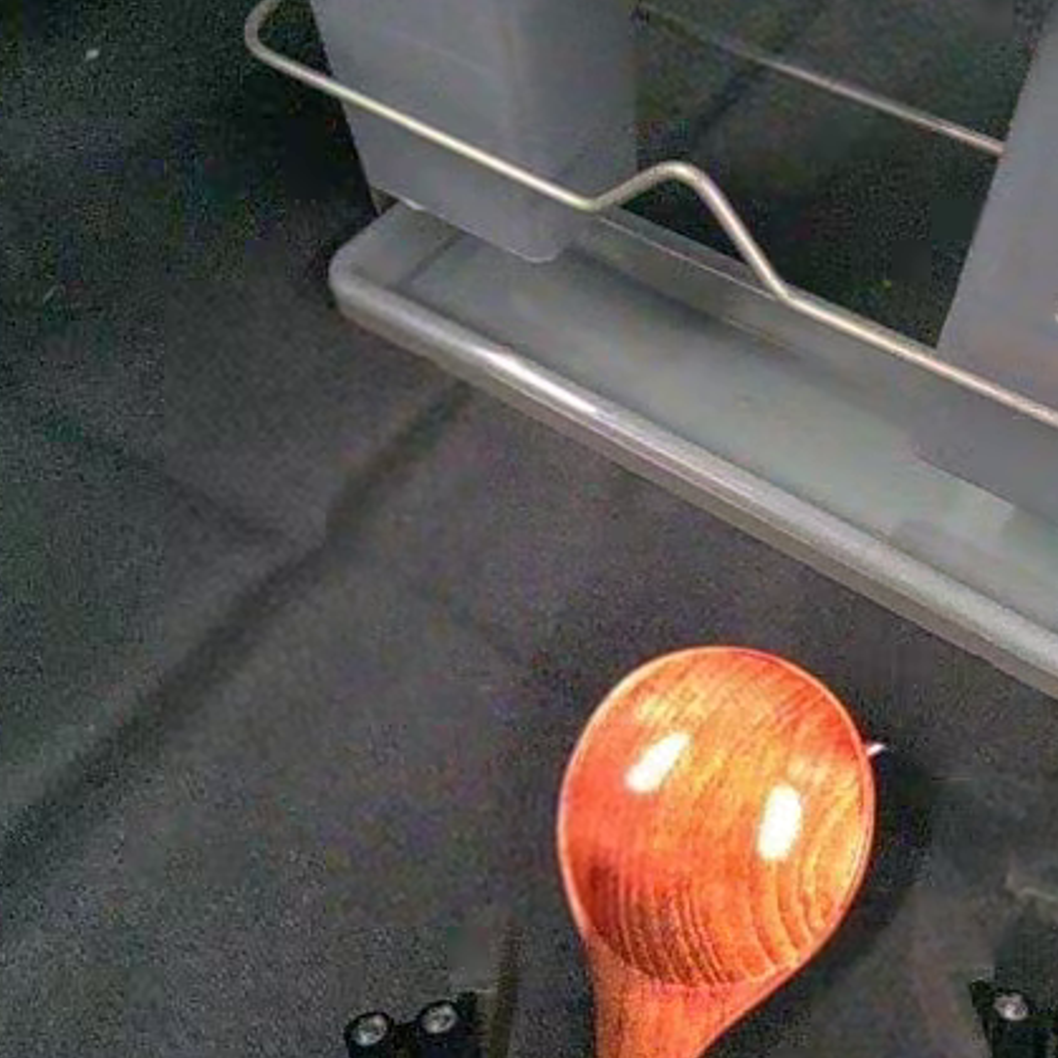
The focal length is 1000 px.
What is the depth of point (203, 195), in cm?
30.6
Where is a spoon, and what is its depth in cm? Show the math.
Pixel: (718, 778)
Edges: (570, 908), (858, 886)
Size in pixels = sqrt((858 - 570)^2 + (908 - 886)^2) = 289 px
Real size: about 5.5 cm
Distance = focal length * real size / size in pixels = 1000 * 5.5 / 289 = 19.0 cm
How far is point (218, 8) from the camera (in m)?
0.354
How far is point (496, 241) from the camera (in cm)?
23.3
